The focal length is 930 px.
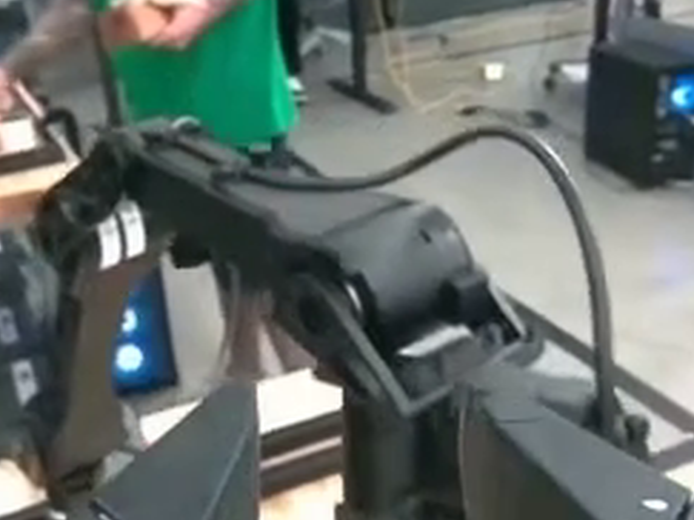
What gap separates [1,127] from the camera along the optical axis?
6.637 ft

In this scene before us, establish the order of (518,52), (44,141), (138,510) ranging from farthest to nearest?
(518,52), (44,141), (138,510)

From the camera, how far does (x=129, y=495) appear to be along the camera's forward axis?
0.245 feet

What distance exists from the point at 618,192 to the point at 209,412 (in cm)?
378.7

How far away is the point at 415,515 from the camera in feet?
1.237

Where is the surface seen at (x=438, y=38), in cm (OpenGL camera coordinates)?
(54.2, 134.0, -569.7)

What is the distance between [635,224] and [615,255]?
10.67 inches

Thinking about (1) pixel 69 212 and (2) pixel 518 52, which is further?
(2) pixel 518 52

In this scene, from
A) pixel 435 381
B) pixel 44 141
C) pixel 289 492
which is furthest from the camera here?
pixel 44 141

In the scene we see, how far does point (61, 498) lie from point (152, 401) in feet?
5.613

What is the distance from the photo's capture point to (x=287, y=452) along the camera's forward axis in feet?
2.966

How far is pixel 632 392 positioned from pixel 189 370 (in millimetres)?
1203

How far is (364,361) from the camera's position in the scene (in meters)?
0.357

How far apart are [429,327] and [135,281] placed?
10.97 inches

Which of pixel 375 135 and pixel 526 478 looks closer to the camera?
pixel 526 478

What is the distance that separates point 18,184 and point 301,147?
2.797 m

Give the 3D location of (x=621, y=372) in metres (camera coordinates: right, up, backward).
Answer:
(0.736, -0.306, -2.563)

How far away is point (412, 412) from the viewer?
351 millimetres

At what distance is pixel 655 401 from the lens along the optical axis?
2442 mm

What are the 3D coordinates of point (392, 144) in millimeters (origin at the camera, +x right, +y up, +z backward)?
(201, 531, -4312)

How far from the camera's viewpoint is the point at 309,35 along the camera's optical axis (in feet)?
18.070

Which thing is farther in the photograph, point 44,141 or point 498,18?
point 498,18

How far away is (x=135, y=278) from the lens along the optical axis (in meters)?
0.594
